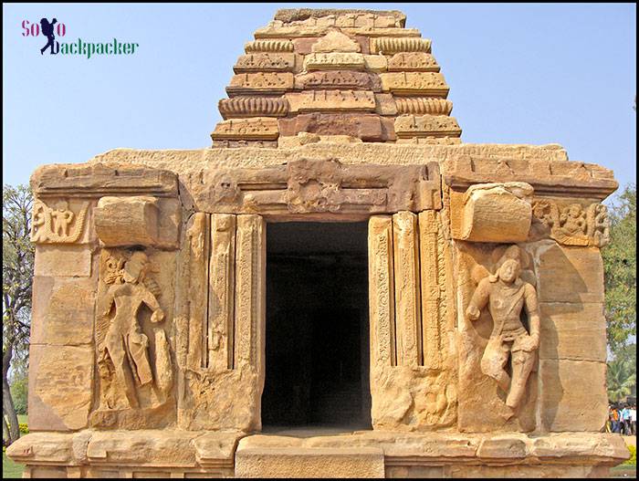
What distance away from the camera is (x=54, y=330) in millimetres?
5836

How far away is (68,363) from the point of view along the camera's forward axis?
5770 mm

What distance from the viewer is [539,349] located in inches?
225

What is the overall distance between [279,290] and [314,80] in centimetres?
336

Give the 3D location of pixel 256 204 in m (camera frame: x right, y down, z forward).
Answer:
(-0.50, -0.28, 5.90)

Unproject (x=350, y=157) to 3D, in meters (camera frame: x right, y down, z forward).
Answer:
(0.25, -0.67, 6.03)

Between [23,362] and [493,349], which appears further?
[23,362]

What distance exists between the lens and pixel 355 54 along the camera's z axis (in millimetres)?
7973

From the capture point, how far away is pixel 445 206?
5820 millimetres

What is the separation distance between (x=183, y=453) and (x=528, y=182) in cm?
334

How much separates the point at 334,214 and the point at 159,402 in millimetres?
1978

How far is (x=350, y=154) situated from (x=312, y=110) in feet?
5.23

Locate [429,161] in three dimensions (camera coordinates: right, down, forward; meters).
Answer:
(0.89, -0.64, 5.99)

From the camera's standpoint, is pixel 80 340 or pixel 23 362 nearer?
pixel 80 340

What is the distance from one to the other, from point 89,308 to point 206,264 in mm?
992

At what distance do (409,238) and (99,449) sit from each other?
9.21 feet

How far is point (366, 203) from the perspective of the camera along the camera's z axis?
5863mm

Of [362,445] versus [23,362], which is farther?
[23,362]

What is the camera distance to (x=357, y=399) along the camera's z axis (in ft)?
33.1

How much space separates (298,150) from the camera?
604 centimetres

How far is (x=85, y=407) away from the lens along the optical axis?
5.69m
